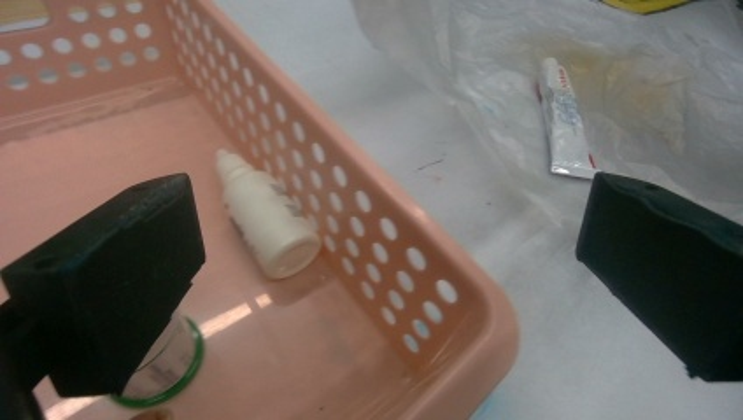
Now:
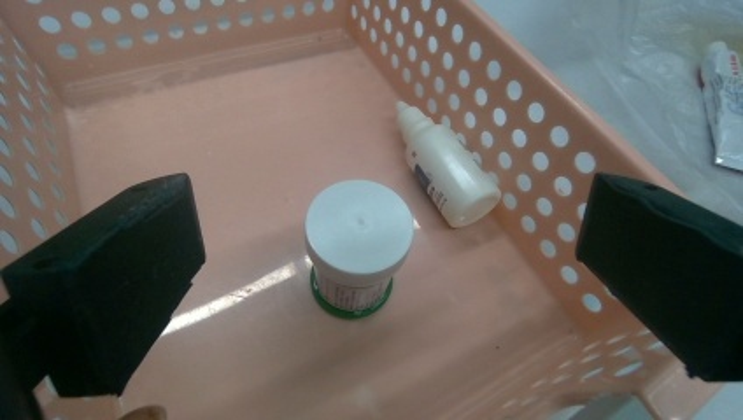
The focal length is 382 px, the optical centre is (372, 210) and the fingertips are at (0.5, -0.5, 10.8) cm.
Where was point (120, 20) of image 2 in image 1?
out of view
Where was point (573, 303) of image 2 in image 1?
[399, 344]
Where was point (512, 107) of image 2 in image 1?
[302, 148]
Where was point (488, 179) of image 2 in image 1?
[298, 224]
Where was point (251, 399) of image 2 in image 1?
out of view
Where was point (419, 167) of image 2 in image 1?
[233, 219]
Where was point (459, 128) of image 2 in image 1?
[277, 172]
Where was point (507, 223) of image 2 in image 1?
[334, 265]
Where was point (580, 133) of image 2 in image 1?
[352, 172]
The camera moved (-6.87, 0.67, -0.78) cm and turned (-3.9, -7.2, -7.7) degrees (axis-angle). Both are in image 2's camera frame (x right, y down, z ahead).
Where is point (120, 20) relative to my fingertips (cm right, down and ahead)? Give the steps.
In image 1: out of view, so can't triangulate
Depth by eye ≈ 22.0 cm
Right of the camera ≈ -14.7 cm
Down from the camera ≈ -11.1 cm
From the fingertips = (right, down, depth) − fingertips = (-14.7, -11.1, 22.0) − (0.5, -0.5, 10.8) = (-15.2, -10.6, 11.2) cm
Between the fingers? no
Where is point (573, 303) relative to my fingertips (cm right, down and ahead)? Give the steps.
In image 1: (399, 344)
Lens distortion: small
Without the rotation = (399, 344) rotated by (3.9, 7.2, 7.7) degrees = (430, 323)
Parallax in x = 430 − 573 = -143 px
Pixels from centre = 430 − 372 = 58 px
Depth = (focal length × move right − pixels from centre × move ahead) / parallax = (382 × (-6.87) − 58 × (-0.78)) / (-143) = (-2624.34 − (-45.24)) / (-143) = -2579.1 / (-143) = 18.0 cm
Right of the camera = (x − centre x) × depth / focal length = (573 − 372) × 18.0 / 382 = 9.5 cm
Down from the camera = (y − centre y) × depth / focal length = (303 − 210) × 18.0 / 382 = 4.4 cm
From the fingertips = (right, down, depth) − fingertips = (9.5, 4.4, 18.0) − (0.5, -0.5, 10.8) = (9.0, 4.9, 7.2) cm
Between the fingers? no
